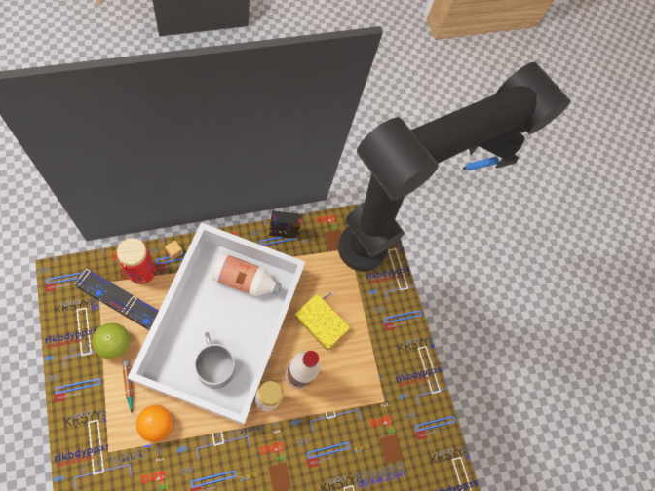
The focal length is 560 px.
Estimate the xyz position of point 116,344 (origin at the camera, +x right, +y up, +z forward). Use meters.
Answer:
(-0.450, -0.211, 1.163)

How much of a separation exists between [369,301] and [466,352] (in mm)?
812

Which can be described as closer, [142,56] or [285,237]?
[142,56]

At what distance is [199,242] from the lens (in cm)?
127.9

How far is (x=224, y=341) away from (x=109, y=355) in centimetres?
25.1

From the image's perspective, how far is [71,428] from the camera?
1152mm

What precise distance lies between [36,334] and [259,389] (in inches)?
43.14

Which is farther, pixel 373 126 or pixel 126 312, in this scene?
pixel 373 126

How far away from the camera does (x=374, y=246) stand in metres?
1.227

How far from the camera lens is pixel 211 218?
6.722 ft

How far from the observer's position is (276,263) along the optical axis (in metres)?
1.323

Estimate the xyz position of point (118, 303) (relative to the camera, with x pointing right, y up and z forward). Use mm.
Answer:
(-468, -130, 1222)

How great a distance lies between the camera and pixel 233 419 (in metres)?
1.145

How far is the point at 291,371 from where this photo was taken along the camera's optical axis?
1132mm

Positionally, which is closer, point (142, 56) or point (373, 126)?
point (142, 56)

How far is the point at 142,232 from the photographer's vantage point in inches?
78.76

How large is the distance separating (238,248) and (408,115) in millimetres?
1303
